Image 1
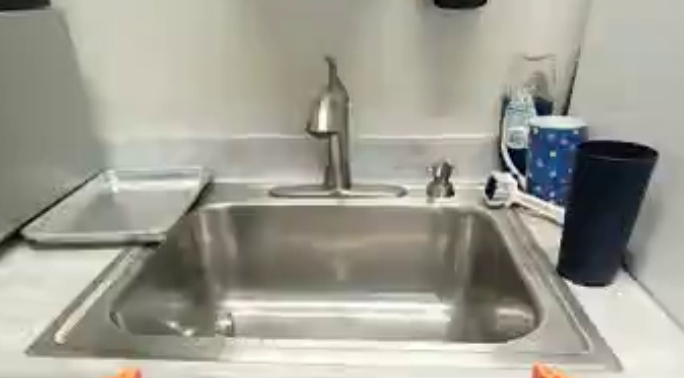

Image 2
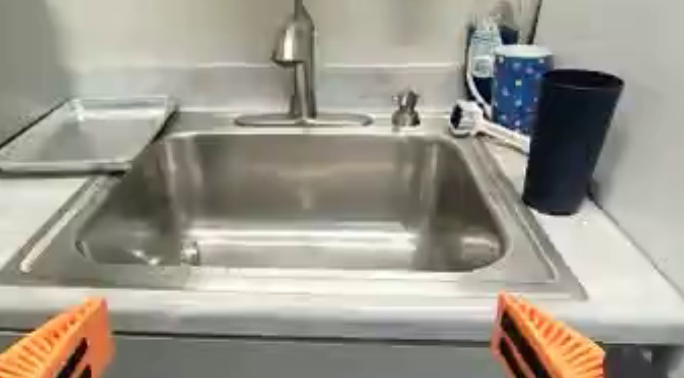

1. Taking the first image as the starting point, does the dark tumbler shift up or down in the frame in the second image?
up
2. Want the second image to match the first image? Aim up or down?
up
